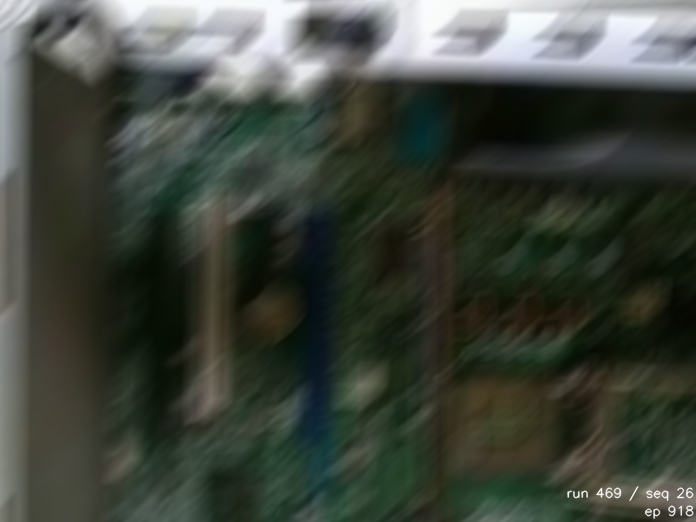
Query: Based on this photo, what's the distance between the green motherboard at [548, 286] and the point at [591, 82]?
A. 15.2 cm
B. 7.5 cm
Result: A. 15.2 cm
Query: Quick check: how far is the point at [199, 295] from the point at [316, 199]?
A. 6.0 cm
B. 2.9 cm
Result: A. 6.0 cm
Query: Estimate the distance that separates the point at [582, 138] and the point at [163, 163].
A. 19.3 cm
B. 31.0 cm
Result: A. 19.3 cm
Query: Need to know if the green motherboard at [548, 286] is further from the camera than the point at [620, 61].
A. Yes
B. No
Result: A. Yes
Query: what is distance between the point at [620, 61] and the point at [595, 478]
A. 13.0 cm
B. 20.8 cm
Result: B. 20.8 cm
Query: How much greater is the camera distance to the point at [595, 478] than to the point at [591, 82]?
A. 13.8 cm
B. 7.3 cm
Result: A. 13.8 cm
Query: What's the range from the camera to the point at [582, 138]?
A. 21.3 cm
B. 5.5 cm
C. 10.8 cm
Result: A. 21.3 cm
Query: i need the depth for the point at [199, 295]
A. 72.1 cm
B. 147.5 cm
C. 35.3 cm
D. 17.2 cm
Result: C. 35.3 cm
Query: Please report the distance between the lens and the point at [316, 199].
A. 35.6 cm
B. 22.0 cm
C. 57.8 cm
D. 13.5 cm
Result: A. 35.6 cm
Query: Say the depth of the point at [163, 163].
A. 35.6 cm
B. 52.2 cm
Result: A. 35.6 cm
